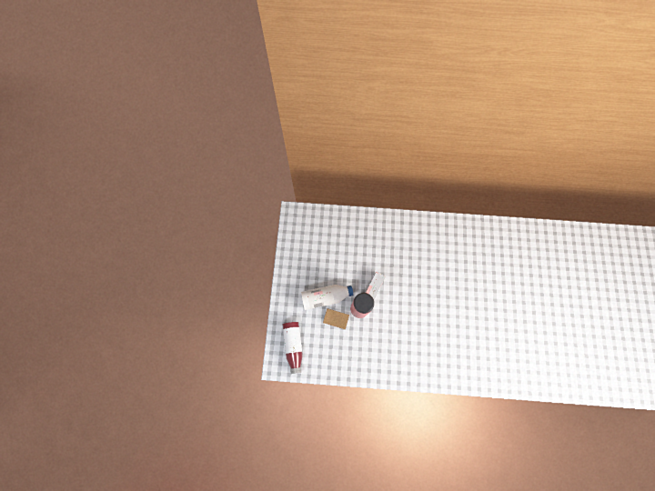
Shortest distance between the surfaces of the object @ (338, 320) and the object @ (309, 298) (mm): 9
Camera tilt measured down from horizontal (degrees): 74
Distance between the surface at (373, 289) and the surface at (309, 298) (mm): 179
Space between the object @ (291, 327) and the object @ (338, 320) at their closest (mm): 66
